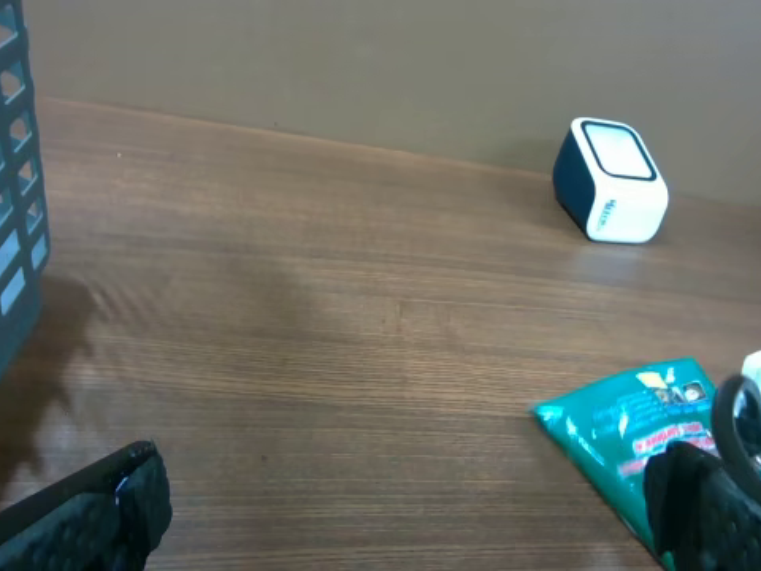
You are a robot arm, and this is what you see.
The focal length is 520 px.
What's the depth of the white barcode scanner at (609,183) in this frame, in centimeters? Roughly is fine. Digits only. 50
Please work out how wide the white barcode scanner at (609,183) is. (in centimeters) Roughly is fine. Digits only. 12
